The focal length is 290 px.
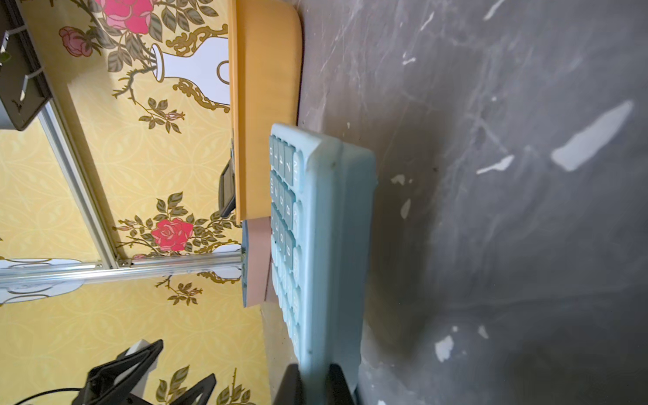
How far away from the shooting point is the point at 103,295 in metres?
0.778

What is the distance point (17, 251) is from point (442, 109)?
1.067m

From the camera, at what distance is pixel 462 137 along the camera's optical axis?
10.8 centimetres

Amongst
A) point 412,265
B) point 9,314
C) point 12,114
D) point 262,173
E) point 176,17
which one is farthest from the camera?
point 9,314

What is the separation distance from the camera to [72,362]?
65.5 centimetres

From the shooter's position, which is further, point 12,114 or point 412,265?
point 12,114

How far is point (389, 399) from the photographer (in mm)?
145

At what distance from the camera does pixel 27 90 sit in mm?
457

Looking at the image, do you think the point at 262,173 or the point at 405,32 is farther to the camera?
the point at 262,173

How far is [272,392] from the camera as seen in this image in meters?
0.598

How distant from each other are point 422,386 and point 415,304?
0.031m

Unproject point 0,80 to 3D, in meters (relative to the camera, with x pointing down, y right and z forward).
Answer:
(-0.162, -0.466, 0.399)

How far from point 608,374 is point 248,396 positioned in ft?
2.526

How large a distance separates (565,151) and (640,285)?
0.103ft

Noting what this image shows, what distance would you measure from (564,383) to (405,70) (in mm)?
120

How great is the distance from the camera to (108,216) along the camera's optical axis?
74.1cm

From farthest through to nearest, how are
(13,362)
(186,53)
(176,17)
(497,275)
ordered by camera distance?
(13,362), (186,53), (176,17), (497,275)

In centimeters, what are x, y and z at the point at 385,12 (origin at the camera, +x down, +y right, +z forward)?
(-9.1, 3.1, 15.6)

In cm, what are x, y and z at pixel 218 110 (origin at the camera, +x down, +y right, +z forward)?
(-18.9, -23.6, 64.6)

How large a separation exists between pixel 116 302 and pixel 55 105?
1.617ft

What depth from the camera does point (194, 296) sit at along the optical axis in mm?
830

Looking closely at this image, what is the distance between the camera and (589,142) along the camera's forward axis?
7.3 centimetres

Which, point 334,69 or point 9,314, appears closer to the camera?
point 334,69
